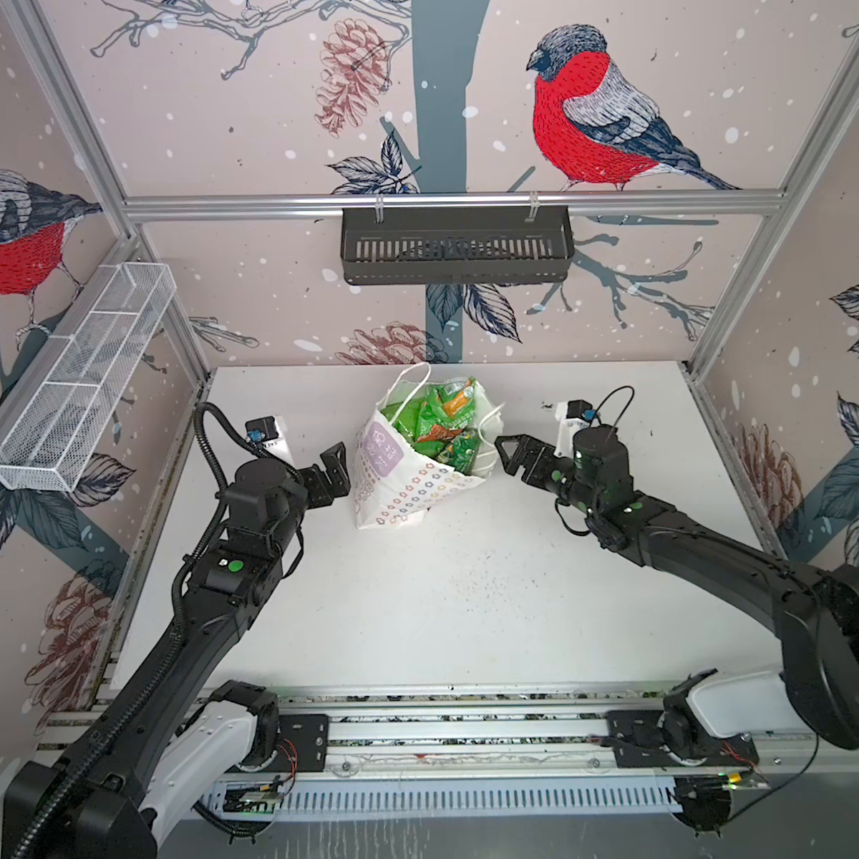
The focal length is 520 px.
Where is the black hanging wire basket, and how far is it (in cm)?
(415, 246), 107.6 cm
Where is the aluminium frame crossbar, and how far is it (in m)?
(142, 205), 0.935 m
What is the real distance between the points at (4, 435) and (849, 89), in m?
1.292
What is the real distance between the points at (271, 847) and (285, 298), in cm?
93.0
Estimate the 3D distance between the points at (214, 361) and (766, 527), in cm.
124.4
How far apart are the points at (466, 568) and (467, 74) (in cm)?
81.2
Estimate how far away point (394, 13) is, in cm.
75.6
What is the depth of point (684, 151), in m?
0.898
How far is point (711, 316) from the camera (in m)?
1.161
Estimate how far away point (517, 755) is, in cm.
73.7
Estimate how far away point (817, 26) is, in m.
0.760
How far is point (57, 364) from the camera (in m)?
0.744
